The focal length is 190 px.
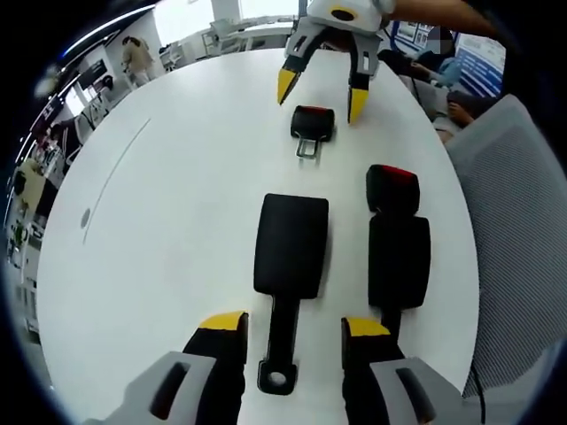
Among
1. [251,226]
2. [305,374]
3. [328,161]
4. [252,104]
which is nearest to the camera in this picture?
[305,374]

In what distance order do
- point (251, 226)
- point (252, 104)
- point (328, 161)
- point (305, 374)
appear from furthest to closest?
point (252, 104)
point (328, 161)
point (251, 226)
point (305, 374)

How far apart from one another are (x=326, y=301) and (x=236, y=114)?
0.889 ft

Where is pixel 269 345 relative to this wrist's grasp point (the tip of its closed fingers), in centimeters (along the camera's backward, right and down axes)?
(-0.6, -2.0, 3.3)

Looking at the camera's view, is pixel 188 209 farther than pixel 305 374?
Yes

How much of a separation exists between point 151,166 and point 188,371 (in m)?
0.273

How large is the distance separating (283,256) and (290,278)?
1.6cm

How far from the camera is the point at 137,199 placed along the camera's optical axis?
0.186m

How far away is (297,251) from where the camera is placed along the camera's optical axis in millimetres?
129

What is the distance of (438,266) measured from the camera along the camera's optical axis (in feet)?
0.481

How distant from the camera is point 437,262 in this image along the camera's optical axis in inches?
5.85

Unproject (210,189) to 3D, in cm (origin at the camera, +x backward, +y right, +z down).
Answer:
(-18.5, -8.7, -4.0)

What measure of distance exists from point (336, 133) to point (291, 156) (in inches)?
2.82

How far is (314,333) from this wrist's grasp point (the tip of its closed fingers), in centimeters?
3.5

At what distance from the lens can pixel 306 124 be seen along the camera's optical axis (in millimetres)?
192

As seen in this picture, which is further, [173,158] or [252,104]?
[252,104]

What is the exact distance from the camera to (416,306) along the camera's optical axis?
11.9 cm

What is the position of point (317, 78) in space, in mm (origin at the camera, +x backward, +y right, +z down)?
(-284, 51, -294)

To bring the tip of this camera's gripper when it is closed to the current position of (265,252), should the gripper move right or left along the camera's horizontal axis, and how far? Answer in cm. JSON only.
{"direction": "left", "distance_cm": 2.2}

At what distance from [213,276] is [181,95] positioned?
0.419 metres

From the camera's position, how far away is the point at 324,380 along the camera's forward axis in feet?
0.379

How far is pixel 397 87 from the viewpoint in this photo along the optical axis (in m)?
0.289

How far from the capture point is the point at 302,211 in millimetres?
138

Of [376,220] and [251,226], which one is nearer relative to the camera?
[376,220]

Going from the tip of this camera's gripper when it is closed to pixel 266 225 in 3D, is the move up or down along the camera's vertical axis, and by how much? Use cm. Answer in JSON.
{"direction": "up", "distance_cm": 5.9}

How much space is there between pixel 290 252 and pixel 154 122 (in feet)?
1.246

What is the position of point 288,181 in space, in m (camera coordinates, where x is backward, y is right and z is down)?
(-0.184, -0.004, -0.045)
